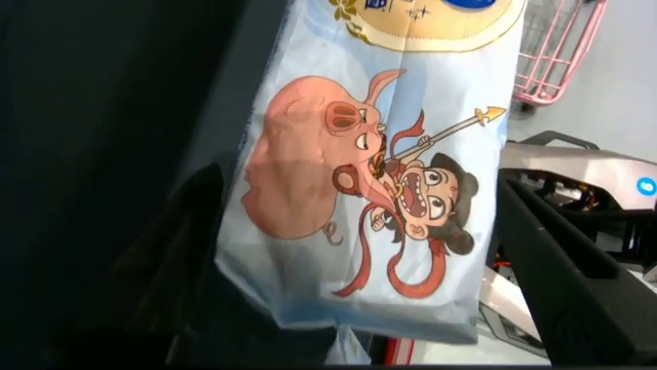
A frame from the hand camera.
Compare the depth of pixel [621, 61] and pixel [596, 156]; which is closer to the camera?
Pixel [596, 156]
Which is farther from the spot the photo was taken from, pixel [82, 210] or pixel [600, 112]?
Pixel [600, 112]
Identify whichever of pixel [139, 196] and pixel [515, 165] lies farther from the camera.
Pixel [515, 165]
Compute the depth of pixel [574, 197] in camera coordinates.
Approx. 884 mm
